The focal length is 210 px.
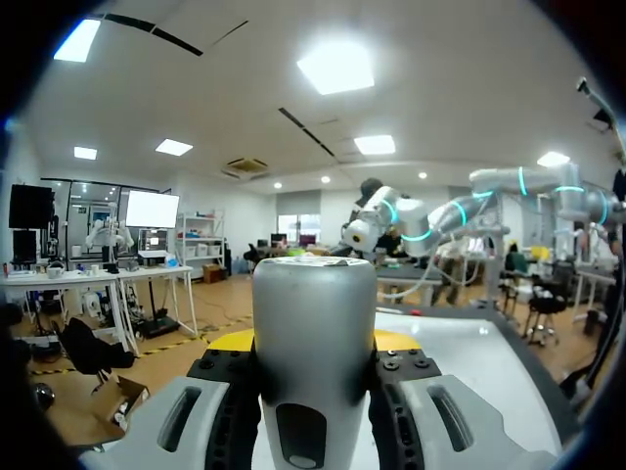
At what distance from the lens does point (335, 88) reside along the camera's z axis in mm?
1681

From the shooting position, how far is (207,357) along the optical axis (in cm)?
6.8

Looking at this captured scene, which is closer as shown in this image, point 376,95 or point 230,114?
point 376,95

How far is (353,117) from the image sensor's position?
2397 millimetres

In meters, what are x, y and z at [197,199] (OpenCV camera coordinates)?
(-2.891, -1.020, 4.292)

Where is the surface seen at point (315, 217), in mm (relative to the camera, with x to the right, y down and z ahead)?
(-64, -635, 5479)

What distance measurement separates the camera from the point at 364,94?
1.866 m

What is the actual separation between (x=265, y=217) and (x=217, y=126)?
3679 mm

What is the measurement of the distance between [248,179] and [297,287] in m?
5.422

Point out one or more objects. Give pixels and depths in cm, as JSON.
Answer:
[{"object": "inspection probe", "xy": [313, 305], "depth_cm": 6.6}]

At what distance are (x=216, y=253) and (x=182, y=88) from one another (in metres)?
3.797

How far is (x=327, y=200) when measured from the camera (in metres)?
5.399

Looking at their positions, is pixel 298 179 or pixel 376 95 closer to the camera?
pixel 376 95

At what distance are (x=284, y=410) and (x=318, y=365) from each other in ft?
0.094

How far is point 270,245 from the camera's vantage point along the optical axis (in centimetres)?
587.3

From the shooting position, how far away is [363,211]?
0.600 meters

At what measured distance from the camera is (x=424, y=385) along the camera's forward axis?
0.051m

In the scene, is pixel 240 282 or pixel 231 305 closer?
pixel 231 305
